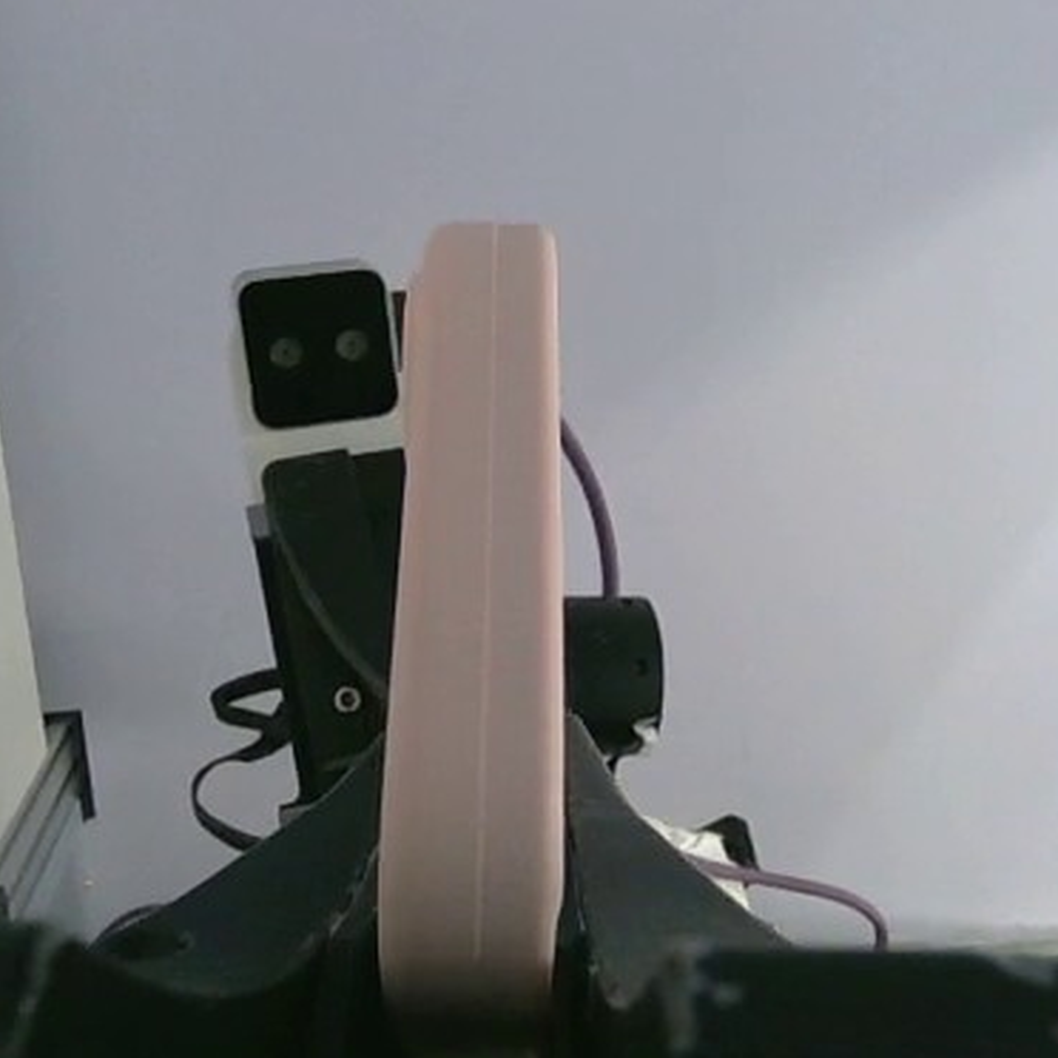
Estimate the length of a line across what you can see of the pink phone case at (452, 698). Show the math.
Real span ~ 1.3 cm
Endpoints: (390, 697), (564, 700)
Apparent span = sqrt((564 - 390)**2 + (700 - 697)**2) = 174 px
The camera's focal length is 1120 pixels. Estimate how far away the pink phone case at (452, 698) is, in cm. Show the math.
Distance = focal length * real span / apparent span = 1120 * 1.3 / 174 = 8.4 cm
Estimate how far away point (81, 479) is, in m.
0.780
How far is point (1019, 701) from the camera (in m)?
0.990
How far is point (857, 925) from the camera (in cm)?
102.5
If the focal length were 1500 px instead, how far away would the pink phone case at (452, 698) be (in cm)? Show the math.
Distance = focal length * real span / apparent span = 1500 * 1.3 / 174 = 11.2 cm
